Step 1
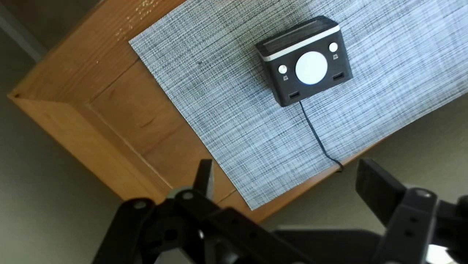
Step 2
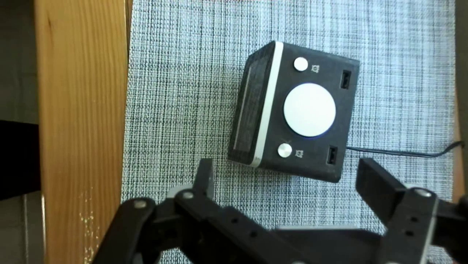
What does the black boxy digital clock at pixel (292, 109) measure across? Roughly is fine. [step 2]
About 100 millimetres

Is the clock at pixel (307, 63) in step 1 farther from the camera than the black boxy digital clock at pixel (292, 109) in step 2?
Yes

